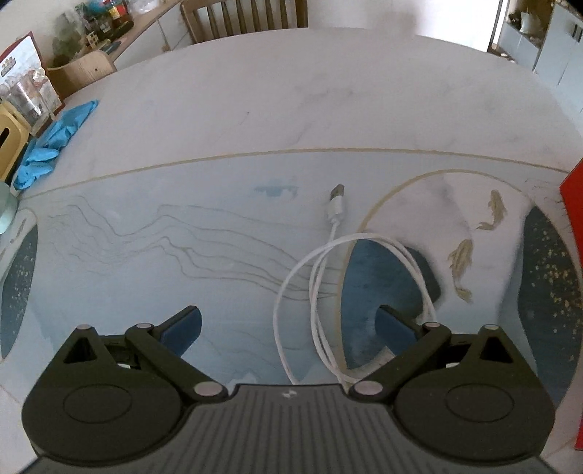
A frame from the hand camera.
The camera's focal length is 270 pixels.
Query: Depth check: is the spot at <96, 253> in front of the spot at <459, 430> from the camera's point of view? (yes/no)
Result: No
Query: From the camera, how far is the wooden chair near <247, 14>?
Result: 74cm
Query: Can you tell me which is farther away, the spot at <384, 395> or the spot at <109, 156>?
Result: The spot at <109, 156>
